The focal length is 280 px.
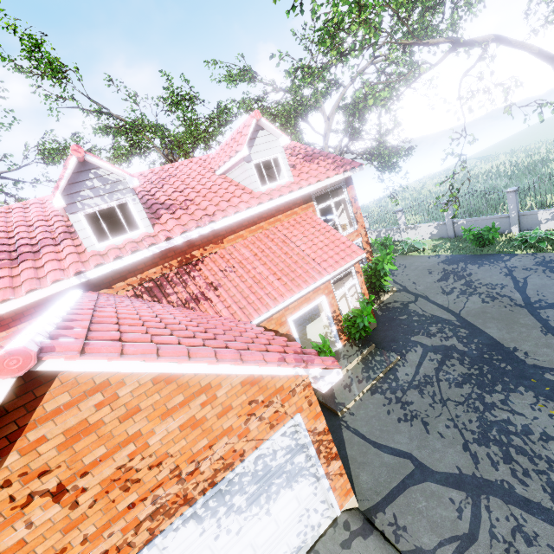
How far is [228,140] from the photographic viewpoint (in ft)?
39.2

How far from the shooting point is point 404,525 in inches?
206

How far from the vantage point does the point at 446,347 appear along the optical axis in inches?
361

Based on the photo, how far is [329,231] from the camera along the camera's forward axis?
11.4 m

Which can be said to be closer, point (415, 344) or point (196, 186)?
point (415, 344)

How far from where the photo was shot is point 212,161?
44.2 feet

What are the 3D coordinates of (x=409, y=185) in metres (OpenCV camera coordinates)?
(21.33, -14.66, 44.47)

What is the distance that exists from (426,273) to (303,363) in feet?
41.9

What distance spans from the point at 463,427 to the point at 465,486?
4.67 ft

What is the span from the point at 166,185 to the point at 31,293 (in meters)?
6.33

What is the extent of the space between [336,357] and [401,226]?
1418 centimetres

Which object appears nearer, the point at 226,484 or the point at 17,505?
the point at 17,505

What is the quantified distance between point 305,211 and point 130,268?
7234 millimetres

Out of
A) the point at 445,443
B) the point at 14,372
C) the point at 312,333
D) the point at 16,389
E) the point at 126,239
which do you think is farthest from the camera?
the point at 312,333

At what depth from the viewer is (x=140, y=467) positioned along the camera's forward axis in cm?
355

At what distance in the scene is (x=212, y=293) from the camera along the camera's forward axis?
29.0ft

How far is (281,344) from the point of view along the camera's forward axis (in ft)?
18.7

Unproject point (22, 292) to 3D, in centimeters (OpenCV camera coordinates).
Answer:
(-636, 38, 693)

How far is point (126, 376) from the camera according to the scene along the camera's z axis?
341 centimetres

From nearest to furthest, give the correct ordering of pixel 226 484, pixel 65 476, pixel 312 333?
pixel 65 476 → pixel 226 484 → pixel 312 333

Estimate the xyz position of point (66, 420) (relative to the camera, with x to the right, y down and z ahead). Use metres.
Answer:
(-2.37, 1.61, 3.12)

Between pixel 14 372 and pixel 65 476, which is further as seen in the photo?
pixel 65 476

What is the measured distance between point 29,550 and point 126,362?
7.31ft
